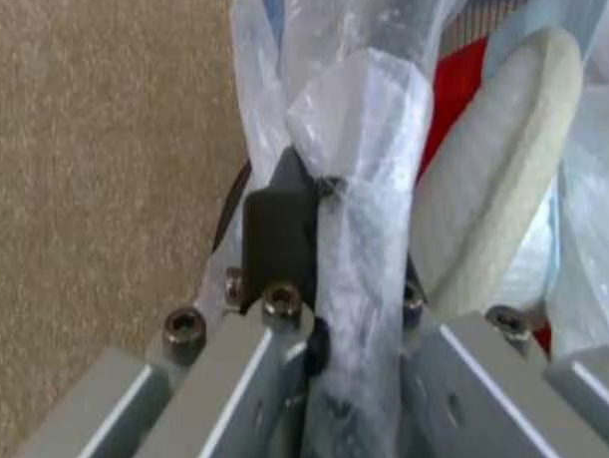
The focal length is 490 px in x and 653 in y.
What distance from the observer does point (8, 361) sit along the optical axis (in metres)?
0.337

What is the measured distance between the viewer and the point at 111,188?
1.193ft

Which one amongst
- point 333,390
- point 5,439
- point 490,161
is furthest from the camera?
point 5,439

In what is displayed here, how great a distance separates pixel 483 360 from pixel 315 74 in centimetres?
6.7

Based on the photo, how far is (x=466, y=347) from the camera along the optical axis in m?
0.088

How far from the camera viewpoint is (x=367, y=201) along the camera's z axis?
0.352ft

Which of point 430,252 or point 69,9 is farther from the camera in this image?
point 69,9

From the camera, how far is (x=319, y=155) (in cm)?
12.0

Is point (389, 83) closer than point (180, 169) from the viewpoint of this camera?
Yes

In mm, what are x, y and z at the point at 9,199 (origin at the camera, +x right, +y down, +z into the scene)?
(-216, -16, 338)

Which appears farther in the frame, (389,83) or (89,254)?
(89,254)

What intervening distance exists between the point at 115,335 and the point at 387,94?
30.3 centimetres

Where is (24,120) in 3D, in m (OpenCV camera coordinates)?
(-0.211, -0.061, 0.345)

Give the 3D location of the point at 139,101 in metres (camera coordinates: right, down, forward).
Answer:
(-0.134, -0.077, 0.379)

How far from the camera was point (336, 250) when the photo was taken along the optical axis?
4.22 inches

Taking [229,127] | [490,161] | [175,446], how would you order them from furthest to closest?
[229,127], [490,161], [175,446]

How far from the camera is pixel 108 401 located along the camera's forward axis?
7.4 centimetres

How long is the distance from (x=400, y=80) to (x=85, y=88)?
326 mm

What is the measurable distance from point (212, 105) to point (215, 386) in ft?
1.141

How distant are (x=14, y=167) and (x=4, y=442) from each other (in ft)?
0.481

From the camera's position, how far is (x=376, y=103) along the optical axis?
108 mm

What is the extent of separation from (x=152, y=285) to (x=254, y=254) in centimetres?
28.2

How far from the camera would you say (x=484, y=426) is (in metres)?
0.083
